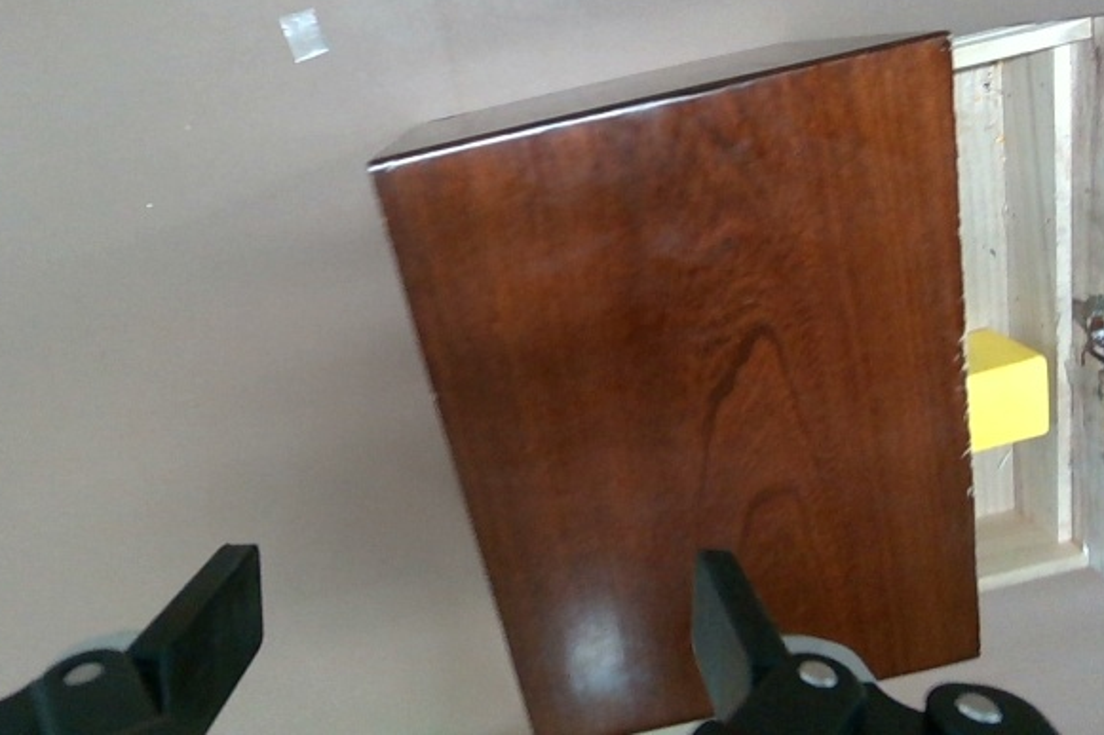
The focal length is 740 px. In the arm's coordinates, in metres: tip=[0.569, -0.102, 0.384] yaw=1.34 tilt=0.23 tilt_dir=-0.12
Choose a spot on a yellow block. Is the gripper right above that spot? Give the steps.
Yellow block: at (1006, 373)
Spot straight below the gripper: (491, 302)
Error right in the image ≈ 0.282 m
Error up in the image ≈ -0.065 m
Image right, in the arm's axes = (cos(yaw), sin(yaw)) = (cos(1.34), sin(1.34)) = (0.229, 0.973)
Image up, in the arm's axes = (-sin(yaw), cos(yaw)) = (-0.973, 0.229)
Move = error right × image right + error up × image up = 0.282 × (0.229, 0.973) + (-0.065) × (-0.973, 0.229) = (0.128, 0.260) m
Goal = tip + move = (0.569, -0.102) + (0.128, 0.260) = (0.697, 0.158) m
Length of the move = √(0.128² + 0.260²) = 0.290 m
Lined up (within 0.02 m)? 0.290 ≥ 0.02, so no
